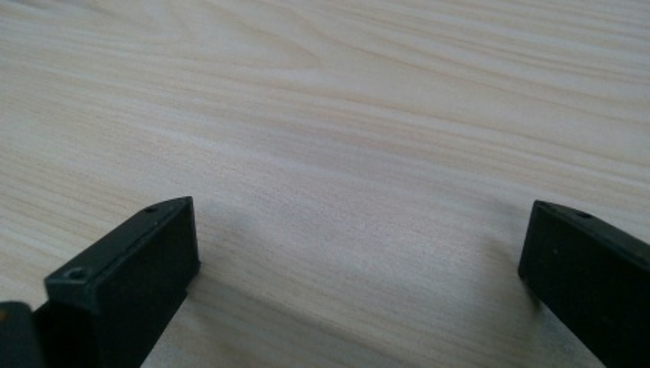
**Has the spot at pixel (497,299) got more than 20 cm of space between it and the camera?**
No.

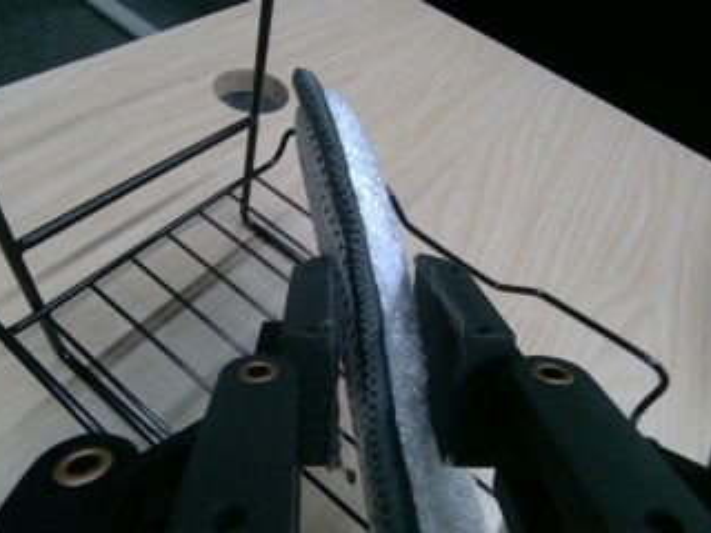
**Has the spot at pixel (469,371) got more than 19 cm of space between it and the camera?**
No.

